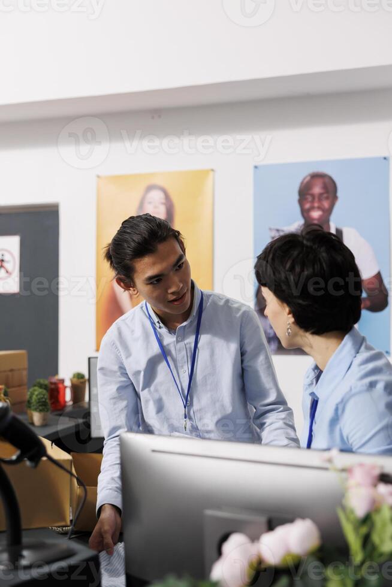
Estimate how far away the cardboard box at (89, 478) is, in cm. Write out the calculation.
Opposite edges: (86, 453), (86, 532)
True span ≈ 20.0 cm
Span in the image = 532 − 453 = 79 px
Focal length ≈ 560 px
Distance from the camera = focal length × true span / span in the image = 560 × 20.0 / 79 = 141.8 cm
